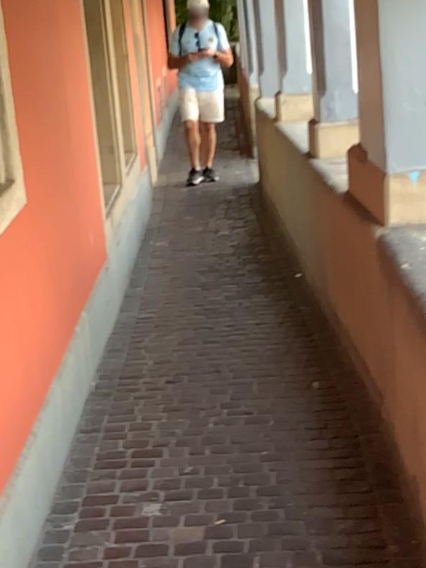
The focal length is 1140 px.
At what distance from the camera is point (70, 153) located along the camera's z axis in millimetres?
4702

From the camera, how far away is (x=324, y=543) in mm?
3157

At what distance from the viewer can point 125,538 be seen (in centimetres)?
327

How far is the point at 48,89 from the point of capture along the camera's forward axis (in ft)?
14.1

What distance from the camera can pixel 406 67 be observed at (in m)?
3.98

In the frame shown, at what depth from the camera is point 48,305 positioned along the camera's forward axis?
397cm

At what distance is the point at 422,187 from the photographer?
4.03 metres

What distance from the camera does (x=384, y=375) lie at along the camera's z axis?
3.81m

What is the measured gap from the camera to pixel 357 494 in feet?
11.4

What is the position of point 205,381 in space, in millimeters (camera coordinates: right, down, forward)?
(-30, 395, 4610)
